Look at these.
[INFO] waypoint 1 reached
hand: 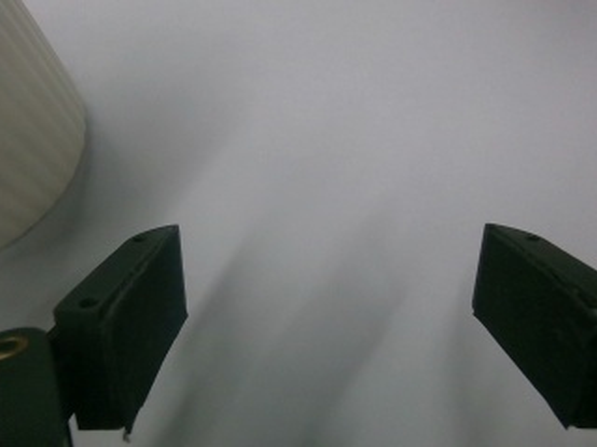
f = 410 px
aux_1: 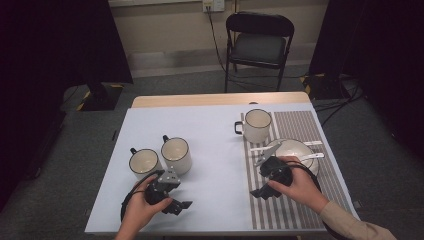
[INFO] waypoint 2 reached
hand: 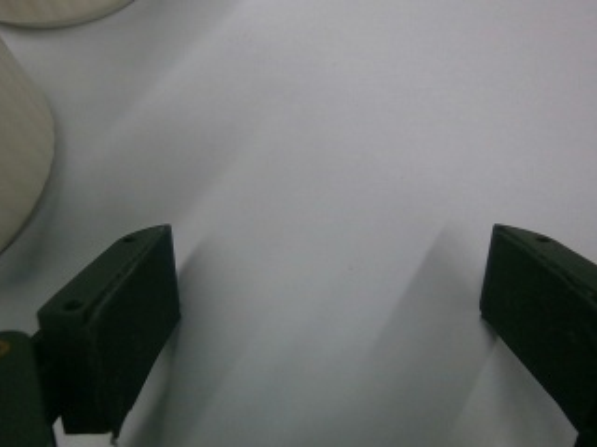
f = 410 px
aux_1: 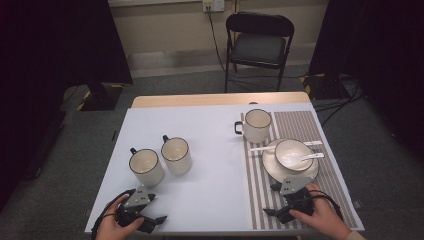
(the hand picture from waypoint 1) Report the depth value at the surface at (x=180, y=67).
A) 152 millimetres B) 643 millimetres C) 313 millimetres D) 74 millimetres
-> A
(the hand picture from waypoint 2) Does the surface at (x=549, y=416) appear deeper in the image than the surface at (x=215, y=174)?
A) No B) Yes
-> A
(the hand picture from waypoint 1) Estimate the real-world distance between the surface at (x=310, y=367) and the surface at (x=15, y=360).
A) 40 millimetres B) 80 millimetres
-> B
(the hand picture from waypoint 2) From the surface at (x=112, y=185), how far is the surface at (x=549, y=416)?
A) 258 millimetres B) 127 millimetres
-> B
